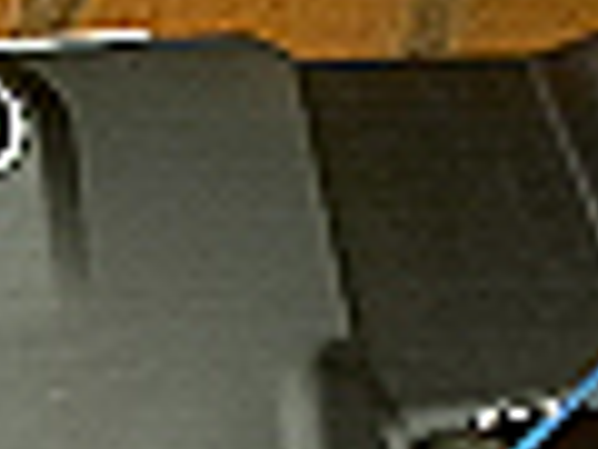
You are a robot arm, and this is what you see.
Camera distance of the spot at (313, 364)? That's 43.2 centimeters.
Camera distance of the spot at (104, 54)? That's 48.8 centimeters.
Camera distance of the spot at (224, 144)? That's 47.9 centimeters.
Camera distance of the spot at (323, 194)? That's 47.7 centimeters.
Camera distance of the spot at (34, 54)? That's 48.0 centimeters.
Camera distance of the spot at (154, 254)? That's 44.8 centimeters.
